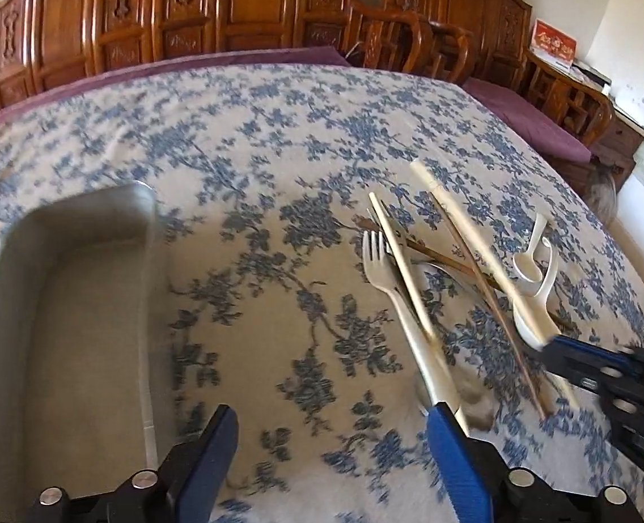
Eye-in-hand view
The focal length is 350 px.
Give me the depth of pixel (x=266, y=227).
0.270 m
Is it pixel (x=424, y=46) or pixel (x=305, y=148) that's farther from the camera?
pixel (x=424, y=46)
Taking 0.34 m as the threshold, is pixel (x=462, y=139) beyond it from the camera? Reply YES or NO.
YES
